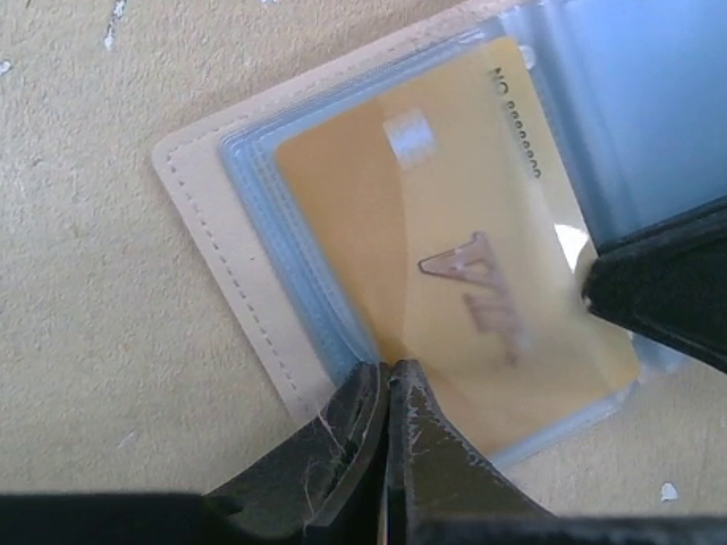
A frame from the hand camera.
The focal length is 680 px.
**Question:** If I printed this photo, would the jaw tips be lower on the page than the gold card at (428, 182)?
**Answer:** Yep.

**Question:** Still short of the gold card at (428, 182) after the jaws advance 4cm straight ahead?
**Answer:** nope

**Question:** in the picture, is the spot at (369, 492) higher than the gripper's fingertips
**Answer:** Nope.

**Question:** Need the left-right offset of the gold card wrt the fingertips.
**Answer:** Maybe 0.8cm right.

